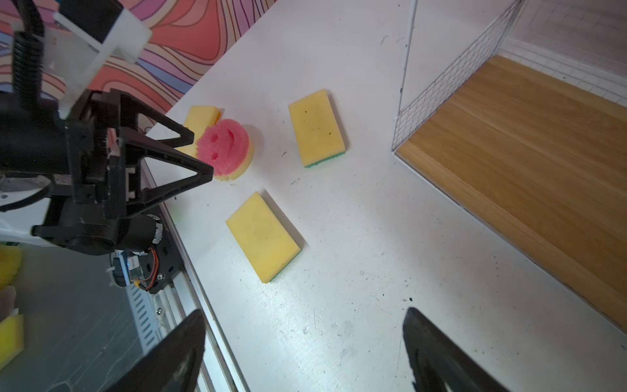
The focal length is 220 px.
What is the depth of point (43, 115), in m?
0.17
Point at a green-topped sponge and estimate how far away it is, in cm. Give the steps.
Location: (316, 129)
Endpoints: (295, 135), (336, 121)
Apparent size = √((336 - 295)² + (135 - 121)²) = 43 px
Actual size ≈ 7.0 cm
Distance from the camera = focal length · actual size / apparent size = 220 · 7.0 / 43 = 35.8 cm
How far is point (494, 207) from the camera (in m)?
0.25
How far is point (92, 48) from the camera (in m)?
0.17
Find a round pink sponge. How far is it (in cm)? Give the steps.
Location: (225, 144)
Endpoints: (207, 128), (245, 170)
Apparent size = √((245 - 207)² + (170 - 128)²) = 57 px
Actual size ≈ 10.9 cm
Distance from the camera = focal length · actual size / apparent size = 220 · 10.9 / 57 = 42.1 cm
